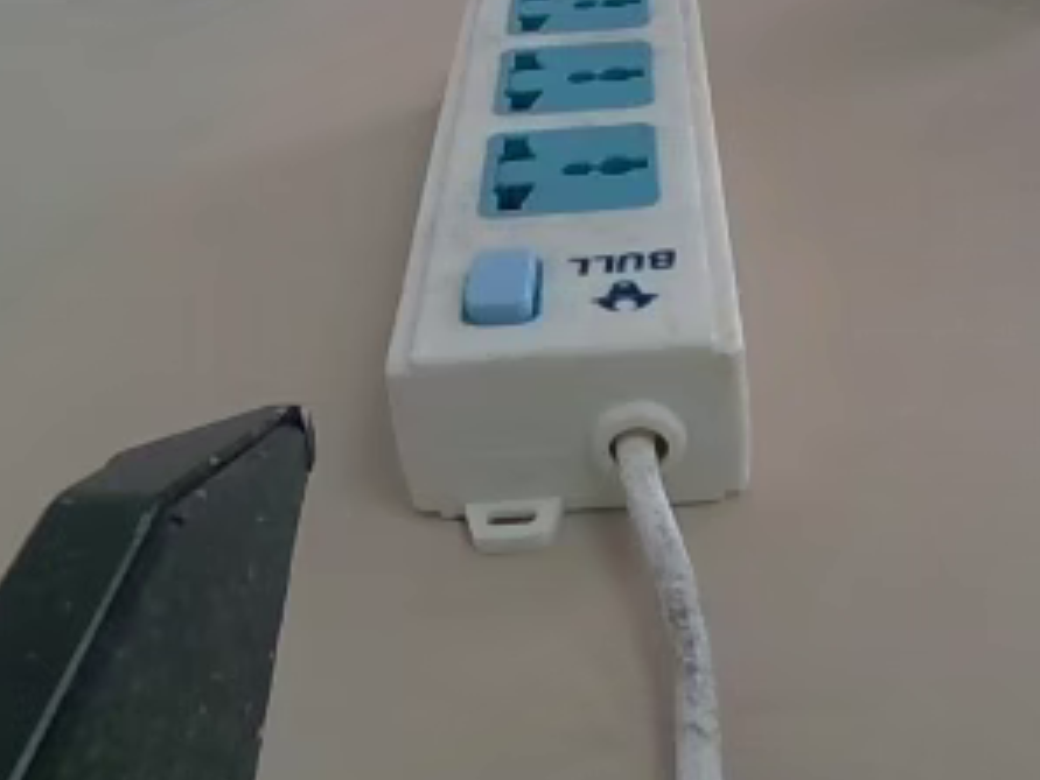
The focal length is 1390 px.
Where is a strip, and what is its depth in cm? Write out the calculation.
Pixel: (576, 204)
Endpoints: (406, 263), (726, 223)
Size in pixels = sqrt((726 - 406)^2 + (263 - 223)^2) = 322 px
True size: about 5.4 cm
Depth = focal length * true size / size in pixels = 1390 * 5.4 / 322 = 23.3 cm
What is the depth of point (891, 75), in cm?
35.6
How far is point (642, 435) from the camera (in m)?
0.218
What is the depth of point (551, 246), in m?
0.233
